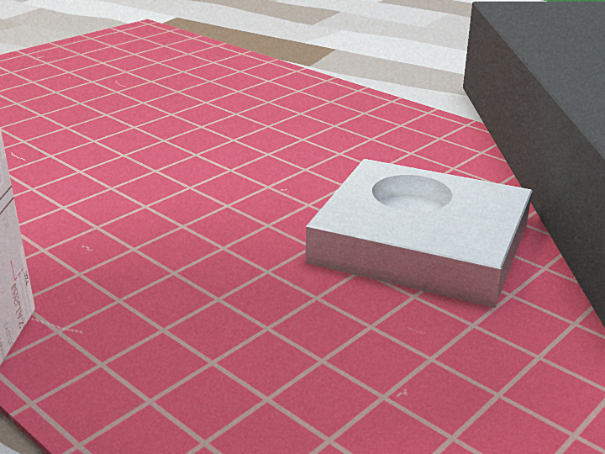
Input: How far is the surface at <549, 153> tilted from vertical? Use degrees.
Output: 0
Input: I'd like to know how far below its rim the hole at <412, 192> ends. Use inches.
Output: 0.3
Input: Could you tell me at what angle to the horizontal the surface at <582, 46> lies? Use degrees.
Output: 0
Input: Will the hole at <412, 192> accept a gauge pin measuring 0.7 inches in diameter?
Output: yes
